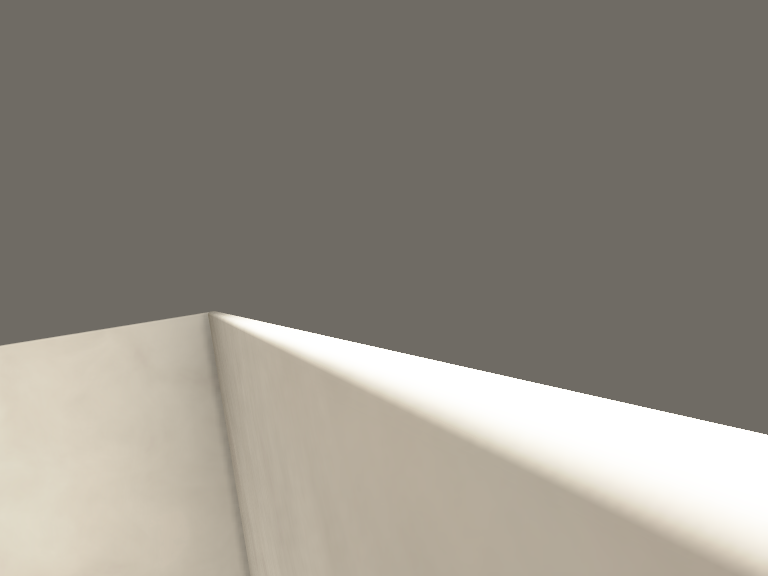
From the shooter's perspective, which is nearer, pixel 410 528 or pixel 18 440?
pixel 410 528

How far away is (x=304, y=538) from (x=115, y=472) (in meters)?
2.164

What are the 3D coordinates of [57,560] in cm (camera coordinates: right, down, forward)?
(-135.5, 113.0, 224.9)

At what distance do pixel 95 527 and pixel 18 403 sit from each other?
0.613m

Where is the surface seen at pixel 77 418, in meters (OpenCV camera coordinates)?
(-1.294, 0.551, 2.289)

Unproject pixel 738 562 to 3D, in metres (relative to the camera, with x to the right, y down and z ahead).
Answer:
(0.053, 0.041, 0.081)

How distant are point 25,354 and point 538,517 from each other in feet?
8.530

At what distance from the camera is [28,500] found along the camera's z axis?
2.221m

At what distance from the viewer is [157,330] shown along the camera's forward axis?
94.67 inches

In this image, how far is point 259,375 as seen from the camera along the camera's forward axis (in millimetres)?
705

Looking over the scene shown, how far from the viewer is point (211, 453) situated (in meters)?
2.465

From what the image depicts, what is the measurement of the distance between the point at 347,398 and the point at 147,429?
2393 mm

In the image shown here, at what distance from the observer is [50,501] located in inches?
88.46

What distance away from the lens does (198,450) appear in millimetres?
2447

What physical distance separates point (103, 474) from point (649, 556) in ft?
8.700

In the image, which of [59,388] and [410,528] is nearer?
[410,528]

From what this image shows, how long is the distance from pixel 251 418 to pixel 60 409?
1.753m

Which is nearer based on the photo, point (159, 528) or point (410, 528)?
point (410, 528)

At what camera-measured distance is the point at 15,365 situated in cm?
222.0

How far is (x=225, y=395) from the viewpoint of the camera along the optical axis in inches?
77.47

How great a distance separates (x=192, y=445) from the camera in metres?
2.439
